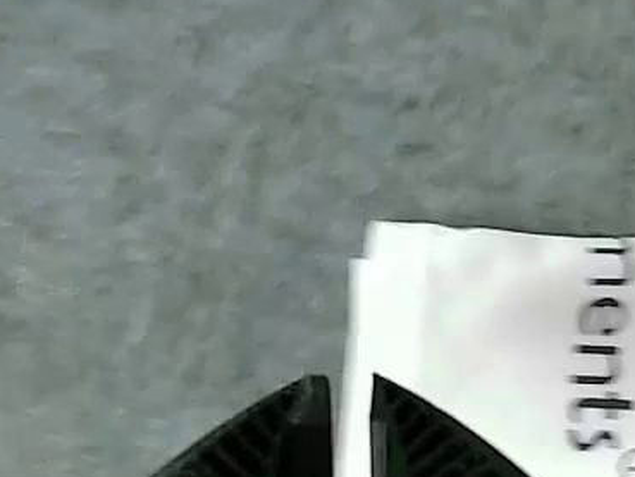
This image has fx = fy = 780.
The real-world distance between the spot at (9, 377) and the spot at (264, 472) is approximately 148 millimetres.
Seen from the camera, the spot at (265, 104) lies at a depth of 227 millimetres.
Comparing how far the spot at (40, 243) and the spot at (264, 472) are from the camera, the farther is the spot at (40, 243).
The image puts the spot at (9, 377) at a depth of 229 millimetres.
From the lens, the spot at (31, 266) is about 230 millimetres away.
Measured from the camera, the spot at (567, 83) is 221 millimetres away.
The spot at (603, 179) sits 217 millimetres from the camera.
